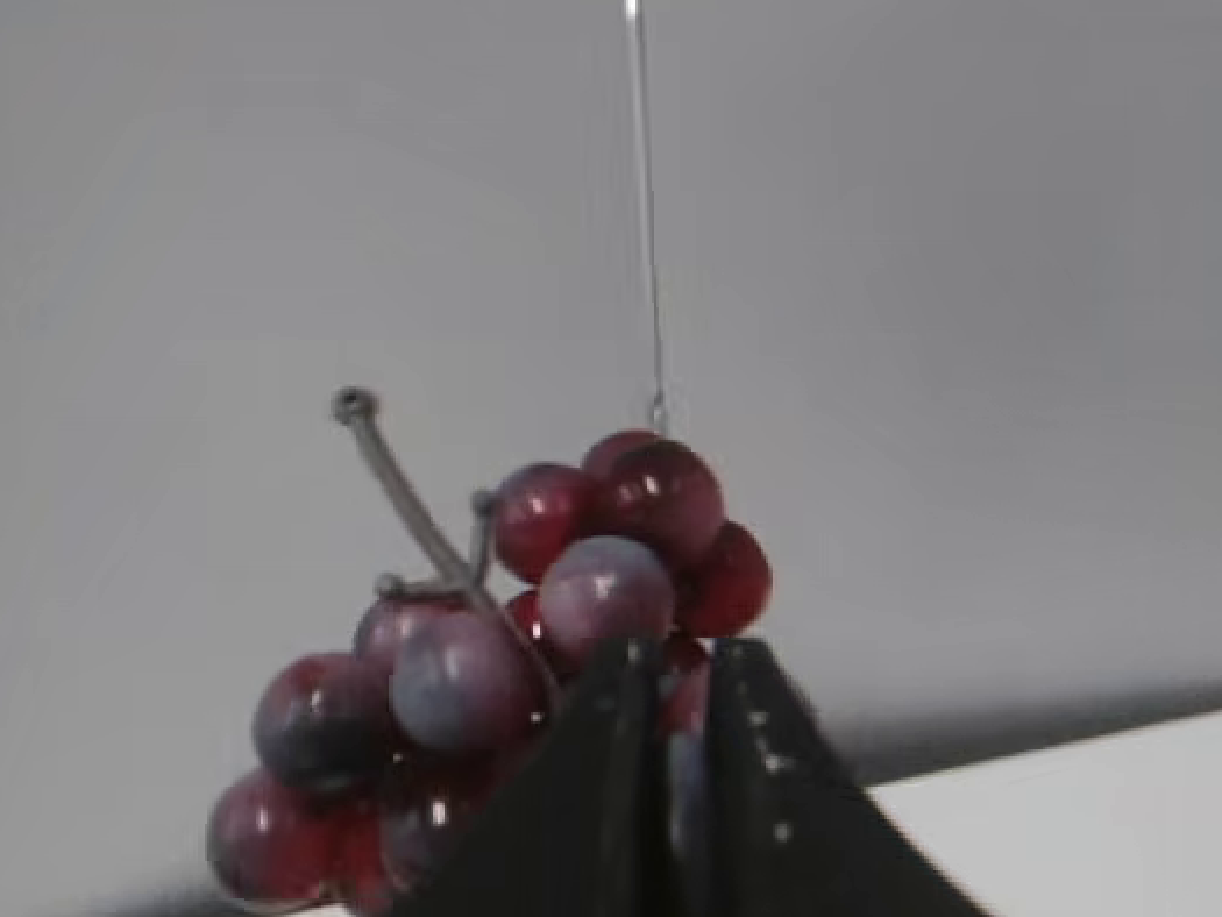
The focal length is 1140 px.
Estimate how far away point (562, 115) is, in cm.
49.8
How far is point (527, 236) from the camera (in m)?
0.501
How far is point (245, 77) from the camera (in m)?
0.475
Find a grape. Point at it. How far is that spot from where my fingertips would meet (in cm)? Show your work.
Where the fingertips would meet: pixel (681, 728), depth ≈ 12.0 cm
Grape: pixel (324, 731), depth ≈ 11.3 cm
Forward = object depth − fingertip depth = 11.3 − 12.0 = -0.7 cm
Right of the fingertips ≈ -3.5 cm
Down from the fingertips ≈ -0.2 cm
Straight-line distance = √(forward² + right² + down²) = √((-0.7)² + (-3.5)² + (-0.2)²) = 3.6 cm
